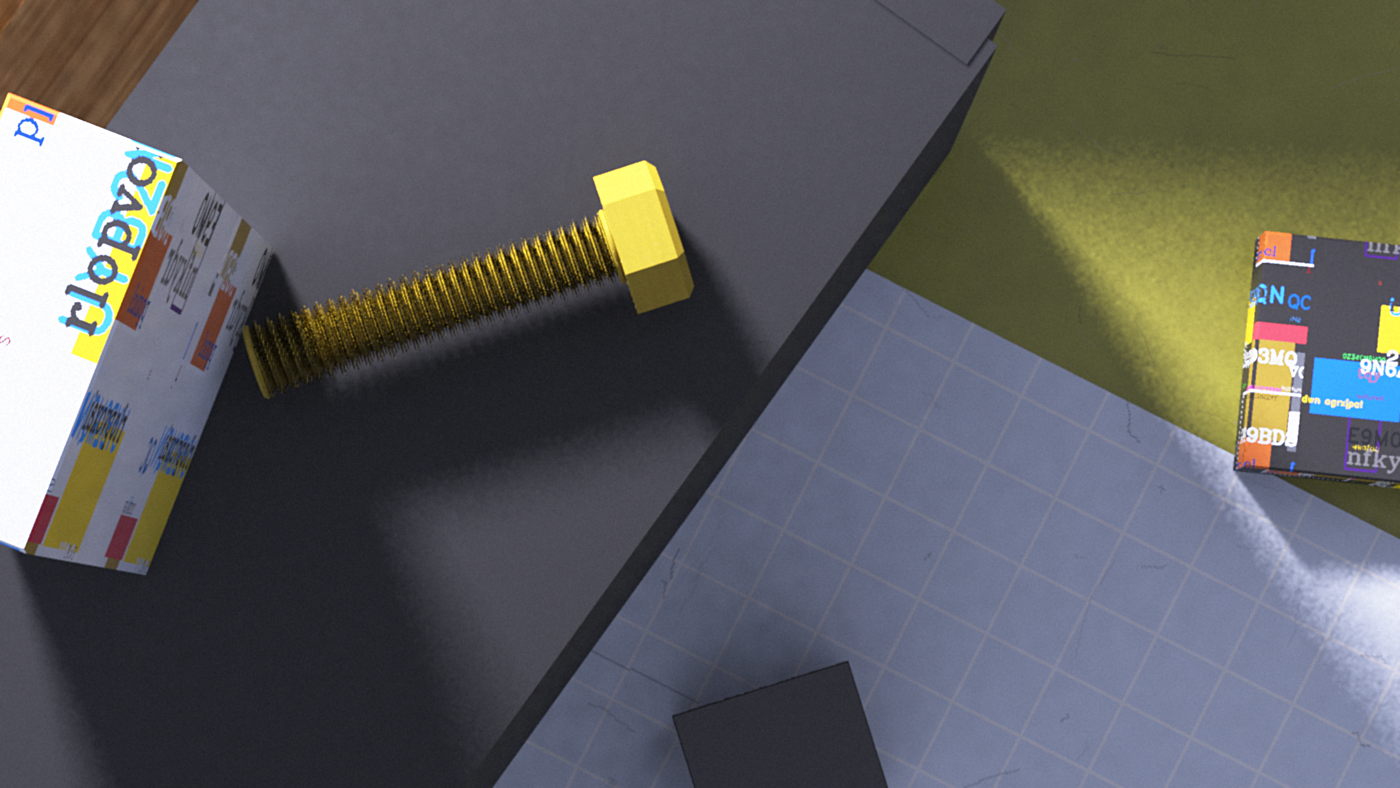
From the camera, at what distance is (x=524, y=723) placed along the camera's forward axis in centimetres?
127.0

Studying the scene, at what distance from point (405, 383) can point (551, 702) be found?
0.753ft

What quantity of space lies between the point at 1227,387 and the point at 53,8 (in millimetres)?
376

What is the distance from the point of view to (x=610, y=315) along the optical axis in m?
1.167

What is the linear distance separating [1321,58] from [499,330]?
0.352m

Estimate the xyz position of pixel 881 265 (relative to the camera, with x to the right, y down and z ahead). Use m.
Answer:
(0.055, -0.039, 1.406)

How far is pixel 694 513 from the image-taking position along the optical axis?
140.1 cm

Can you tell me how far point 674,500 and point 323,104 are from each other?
137 millimetres

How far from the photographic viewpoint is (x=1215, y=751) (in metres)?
1.396

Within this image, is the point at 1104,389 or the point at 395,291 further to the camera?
the point at 1104,389

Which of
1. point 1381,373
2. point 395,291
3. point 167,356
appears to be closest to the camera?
point 167,356

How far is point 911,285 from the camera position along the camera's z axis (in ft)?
4.612

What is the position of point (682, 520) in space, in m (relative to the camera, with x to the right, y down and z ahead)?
(-0.005, 0.038, 1.376)

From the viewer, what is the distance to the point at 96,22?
1280mm

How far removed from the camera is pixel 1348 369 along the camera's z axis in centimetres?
137.4

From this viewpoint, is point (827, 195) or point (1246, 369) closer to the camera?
point (827, 195)

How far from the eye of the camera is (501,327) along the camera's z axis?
116.7 centimetres
